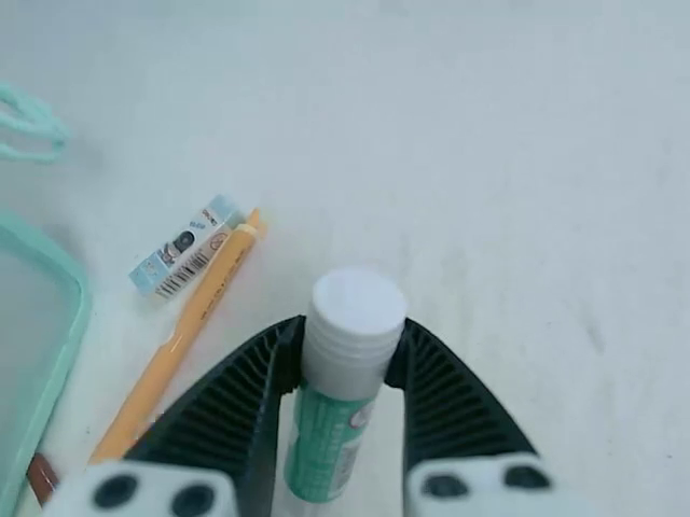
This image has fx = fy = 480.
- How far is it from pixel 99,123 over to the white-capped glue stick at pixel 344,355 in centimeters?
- 28.5 cm
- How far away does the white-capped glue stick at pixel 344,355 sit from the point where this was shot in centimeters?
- 11.7 cm
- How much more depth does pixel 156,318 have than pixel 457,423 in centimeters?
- 16.5 cm
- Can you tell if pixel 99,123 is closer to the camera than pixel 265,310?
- No
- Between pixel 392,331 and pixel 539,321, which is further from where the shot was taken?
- Pixel 539,321
